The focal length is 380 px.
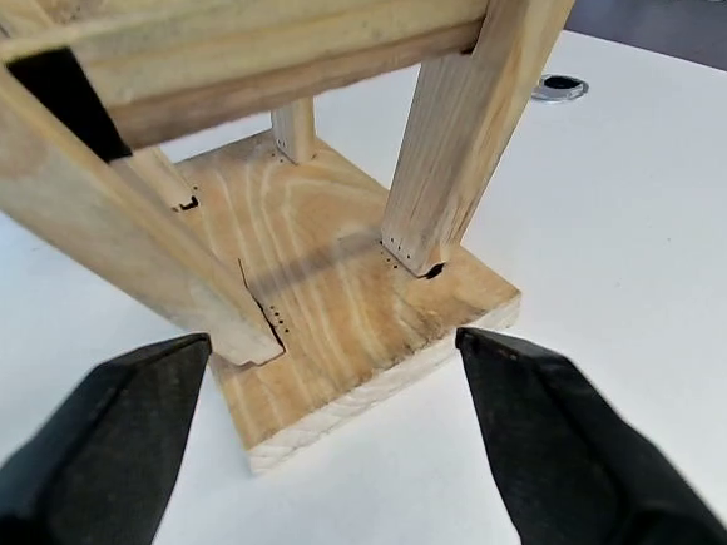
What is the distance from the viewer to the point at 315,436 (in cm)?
15.1

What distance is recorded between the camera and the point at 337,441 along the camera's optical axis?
6.05 inches

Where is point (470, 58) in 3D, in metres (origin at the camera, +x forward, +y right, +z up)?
(0.122, 0.032, 0.064)

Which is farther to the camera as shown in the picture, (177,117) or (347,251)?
(347,251)

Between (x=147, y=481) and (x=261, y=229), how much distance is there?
6.85 inches

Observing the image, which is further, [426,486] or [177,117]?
[426,486]

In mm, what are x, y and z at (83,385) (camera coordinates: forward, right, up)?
(62, -48, -19)

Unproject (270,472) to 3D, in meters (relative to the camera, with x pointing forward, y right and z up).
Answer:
(0.145, -0.037, -0.080)

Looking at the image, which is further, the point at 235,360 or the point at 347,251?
the point at 347,251

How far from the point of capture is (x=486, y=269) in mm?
190

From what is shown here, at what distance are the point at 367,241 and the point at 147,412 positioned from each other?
6.13 inches

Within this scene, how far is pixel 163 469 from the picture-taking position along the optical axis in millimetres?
71

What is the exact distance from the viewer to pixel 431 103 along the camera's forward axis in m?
0.143

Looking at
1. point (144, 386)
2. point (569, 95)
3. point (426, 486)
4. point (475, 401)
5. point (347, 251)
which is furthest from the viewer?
point (569, 95)

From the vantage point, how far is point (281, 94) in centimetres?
9.5

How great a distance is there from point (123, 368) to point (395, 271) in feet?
0.463

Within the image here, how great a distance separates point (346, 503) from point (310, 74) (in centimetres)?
14.1

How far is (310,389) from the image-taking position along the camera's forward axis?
148 mm

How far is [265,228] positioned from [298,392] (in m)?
0.113

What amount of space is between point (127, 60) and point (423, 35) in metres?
0.069

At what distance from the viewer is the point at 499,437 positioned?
8.1cm

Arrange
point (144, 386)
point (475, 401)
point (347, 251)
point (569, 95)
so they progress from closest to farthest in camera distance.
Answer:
point (144, 386)
point (475, 401)
point (347, 251)
point (569, 95)

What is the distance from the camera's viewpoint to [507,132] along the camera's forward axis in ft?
0.438
